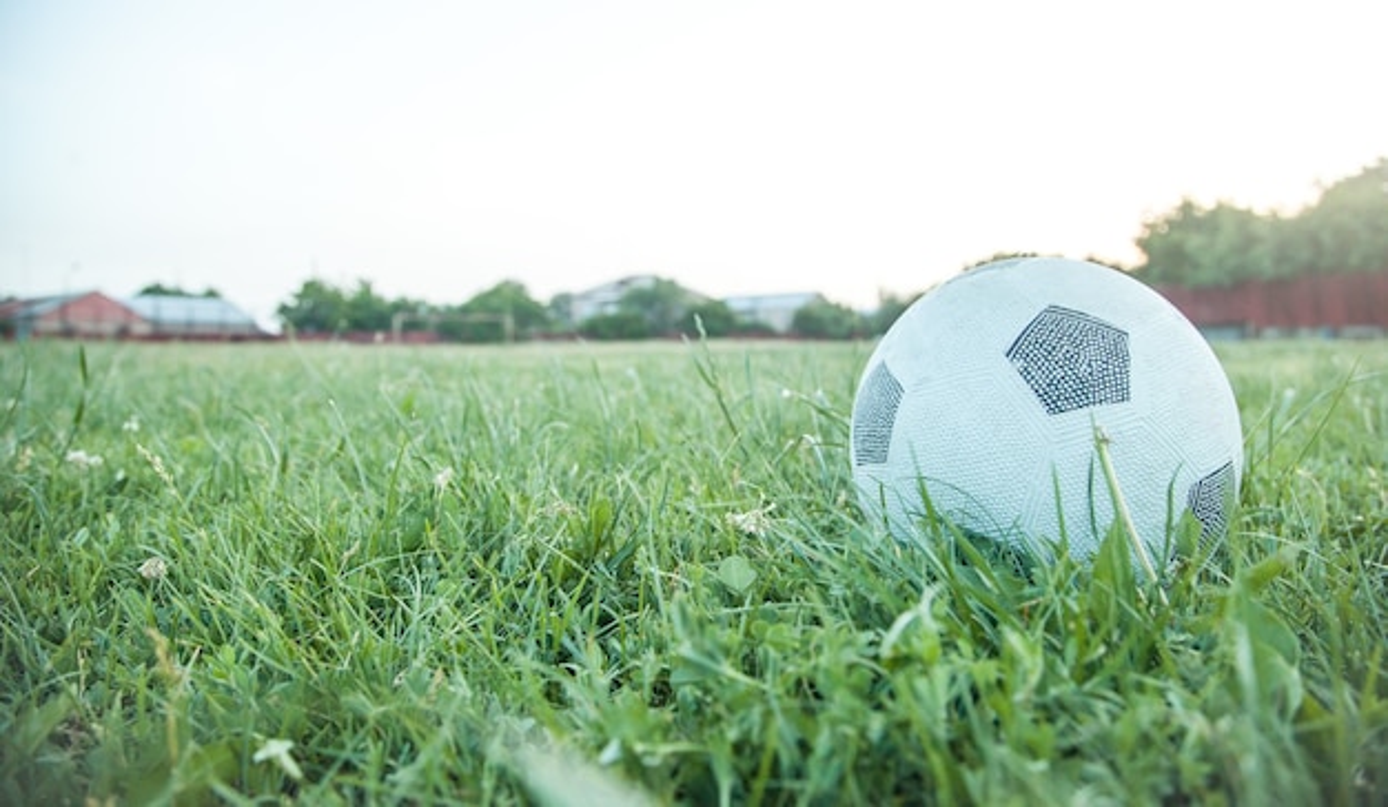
Estimate how far the spot at [539, 544] lies from the soccer ball at [1047, 413] in the physical scene. Report lengths in centimeters. -> 30.2 cm
Where along the depth axis is the soccer ball at [1047, 413], counting from the camera? Report lengths in centimeters. -> 55.5 cm
What distance is the spot at [1009, 304] from the camera at? Report lengths in centimeters. -> 56.2 cm
Checking: how far is the spot at [996, 448] from my camera right now? Report lengths in centimeters. -> 55.6 cm
